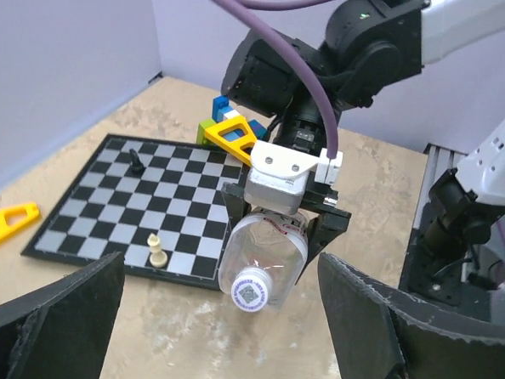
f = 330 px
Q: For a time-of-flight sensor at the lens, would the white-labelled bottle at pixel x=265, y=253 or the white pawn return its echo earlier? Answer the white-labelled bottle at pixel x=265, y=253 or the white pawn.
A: the white-labelled bottle
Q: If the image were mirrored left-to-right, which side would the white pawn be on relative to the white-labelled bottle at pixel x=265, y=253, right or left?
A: right
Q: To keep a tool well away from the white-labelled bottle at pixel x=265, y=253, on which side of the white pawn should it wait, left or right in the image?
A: left
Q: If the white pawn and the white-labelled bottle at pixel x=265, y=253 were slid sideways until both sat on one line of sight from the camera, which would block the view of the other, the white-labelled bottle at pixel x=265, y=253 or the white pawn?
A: the white-labelled bottle
